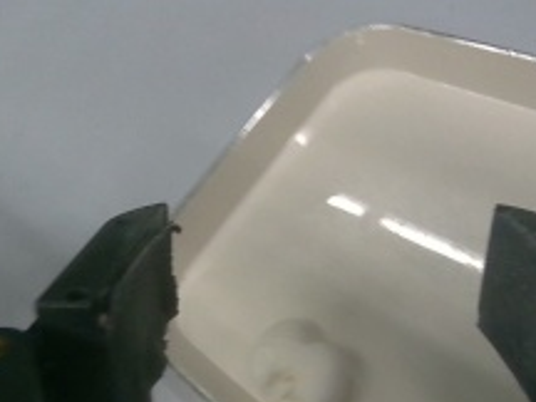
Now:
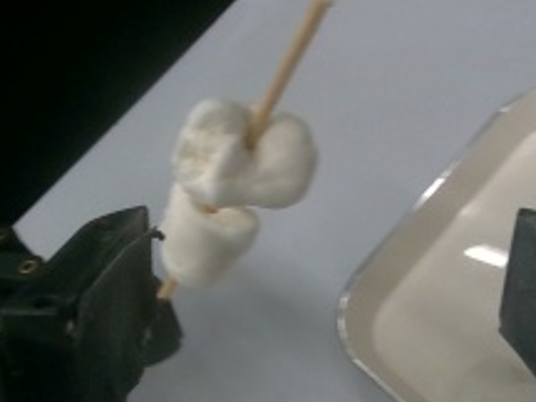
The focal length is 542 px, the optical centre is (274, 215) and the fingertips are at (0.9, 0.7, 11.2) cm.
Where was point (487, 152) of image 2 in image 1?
[293, 103]
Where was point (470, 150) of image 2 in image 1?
[274, 100]
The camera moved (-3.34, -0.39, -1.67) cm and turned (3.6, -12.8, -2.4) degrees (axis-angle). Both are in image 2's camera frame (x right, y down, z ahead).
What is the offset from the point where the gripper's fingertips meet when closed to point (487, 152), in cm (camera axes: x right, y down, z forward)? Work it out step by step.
In image 1: (293, 103)
Lens distortion: small
Without the rotation = (293, 103) rotated by (-3.6, 12.8, 2.4) degrees = (421, 139)
Parallax in x = 421 − 487 = -66 px
Pixels from centre = 421 − 274 = 147 px
Depth = (focal length × move right − pixels from centre × move ahead) ÷ parallax = (542 × (-3.34) − 147 × (-1.67)) ÷ (-66) = (-1810.28 − (-245.49)) ÷ (-66) = -1564.79 ÷ (-66) = 23.7 cm
Right of the camera = (x − centre x) × depth ÷ focal length = (487 − 274) × 23.7 ÷ 542 = 9.3 cm
Down from the camera = (y − centre y) × depth ÷ focal length = (152 − 215) × 23.7 ÷ 542 = -2.8 cm
From the fingertips = (right, down, depth) − fingertips = (9.3, -2.8, 23.7) − (0.9, 0.7, 11.2) = (8.4, -3.5, 12.5) cm
Would the fingertips close on that exact spot? no
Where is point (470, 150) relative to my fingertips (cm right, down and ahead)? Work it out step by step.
In image 1: (274, 100)
Lens distortion: small
Without the rotation = (274, 100) rotated by (-3.6, 12.8, 2.4) degrees = (401, 135)
Parallax in x = 401 − 470 = -69 px
Pixels from centre = 401 − 274 = 127 px
Depth = (focal length × move right − pixels from centre × move ahead) ÷ parallax = (542 × (-3.34) − 127 × (-1.67)) ÷ (-69) = (-1810.28 − (-212.09)) ÷ (-69) = -1598.19 ÷ (-69) = 23.2 cm
Right of the camera = (x − centre x) × depth ÷ focal length = (470 − 274) × 23.2 ÷ 542 = 8.4 cm
Down from the camera = (y − centre y) × depth ÷ focal length = (150 − 215) × 23.2 ÷ 542 = -2.8 cm
From the fingertips = (right, down, depth) − fingertips = (8.4, -2.8, 23.2) − (0.9, 0.7, 11.2) = (7.5, -3.5, 12.0) cm
Would the fingertips close on that exact spot? no
